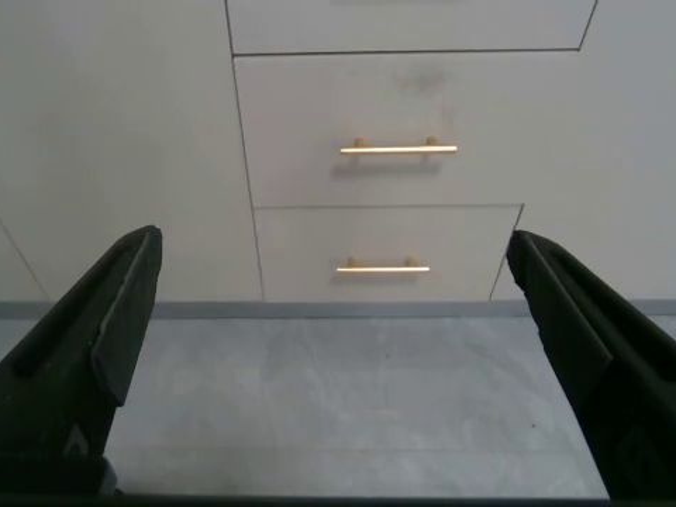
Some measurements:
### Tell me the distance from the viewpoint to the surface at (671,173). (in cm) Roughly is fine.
68 centimeters

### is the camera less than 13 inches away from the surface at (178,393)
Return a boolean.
false

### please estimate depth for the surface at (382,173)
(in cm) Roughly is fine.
65 centimeters

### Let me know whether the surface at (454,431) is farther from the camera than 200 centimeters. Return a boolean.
false

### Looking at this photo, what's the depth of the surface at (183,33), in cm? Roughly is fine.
50 centimeters

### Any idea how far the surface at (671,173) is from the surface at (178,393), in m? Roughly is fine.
0.82 meters

